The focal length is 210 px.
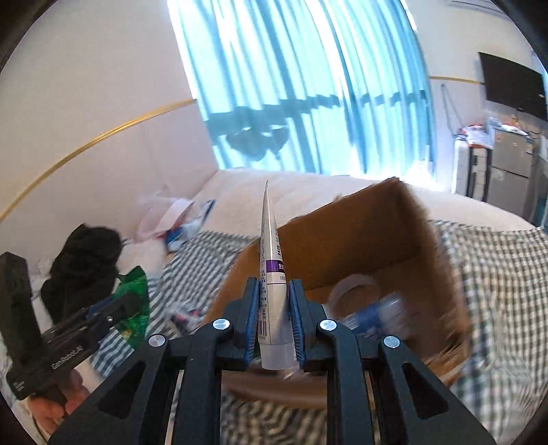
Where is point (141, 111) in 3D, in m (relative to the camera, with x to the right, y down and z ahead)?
(-0.608, -0.546, 0.724)

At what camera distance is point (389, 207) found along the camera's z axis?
25.1 cm

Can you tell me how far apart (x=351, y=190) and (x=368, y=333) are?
46.0 centimetres

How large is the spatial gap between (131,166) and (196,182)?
35.0 centimetres

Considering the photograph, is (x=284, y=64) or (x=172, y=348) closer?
(x=172, y=348)

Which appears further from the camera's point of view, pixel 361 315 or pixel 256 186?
pixel 256 186

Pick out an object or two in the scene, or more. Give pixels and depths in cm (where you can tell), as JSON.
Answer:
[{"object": "clear tape roll", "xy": [355, 290]}, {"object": "blue-and-white packet", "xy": [380, 312], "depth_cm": 20.0}, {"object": "open cardboard box", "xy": [359, 232], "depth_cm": 29.0}, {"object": "green pack", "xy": [135, 284], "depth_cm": 16.1}, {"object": "purple band", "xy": [274, 266]}, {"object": "black garment", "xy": [86, 260]}]

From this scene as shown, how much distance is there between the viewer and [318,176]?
70.2 cm

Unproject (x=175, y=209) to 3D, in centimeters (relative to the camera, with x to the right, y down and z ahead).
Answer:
(-37.7, -8.0, 75.6)

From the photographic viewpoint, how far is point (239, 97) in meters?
1.103

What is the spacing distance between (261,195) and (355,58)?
197.8 centimetres

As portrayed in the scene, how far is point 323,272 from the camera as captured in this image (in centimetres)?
35.6

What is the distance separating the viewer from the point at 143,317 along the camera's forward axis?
161 millimetres

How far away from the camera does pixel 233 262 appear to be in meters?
0.549

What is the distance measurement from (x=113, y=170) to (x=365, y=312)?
1.008m

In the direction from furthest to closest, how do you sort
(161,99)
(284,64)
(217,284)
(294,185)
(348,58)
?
1. (348,58)
2. (284,64)
3. (161,99)
4. (294,185)
5. (217,284)

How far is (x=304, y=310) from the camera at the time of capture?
0.296ft

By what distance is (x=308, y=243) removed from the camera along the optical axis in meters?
0.330
